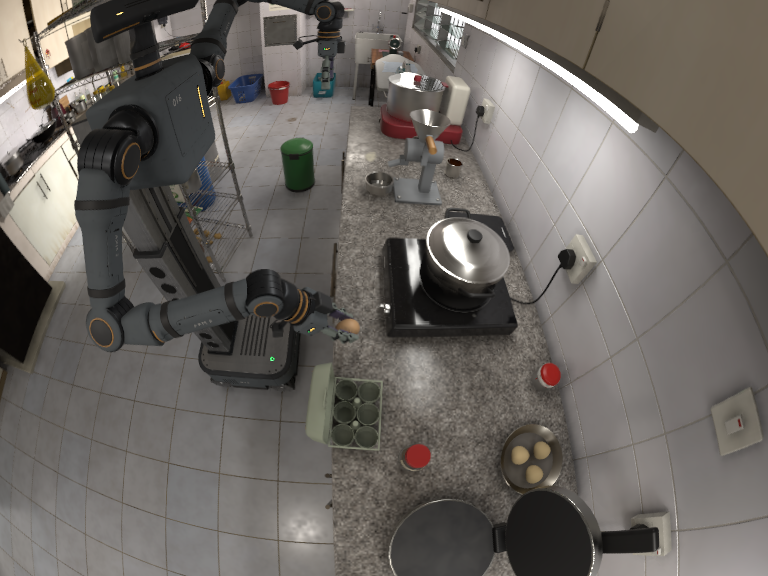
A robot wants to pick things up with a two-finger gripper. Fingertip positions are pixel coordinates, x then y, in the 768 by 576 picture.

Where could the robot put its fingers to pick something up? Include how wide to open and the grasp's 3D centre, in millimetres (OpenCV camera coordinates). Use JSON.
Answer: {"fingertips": [[409, 441], [420, 471]], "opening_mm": 66, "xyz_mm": [62, 334, 552]}

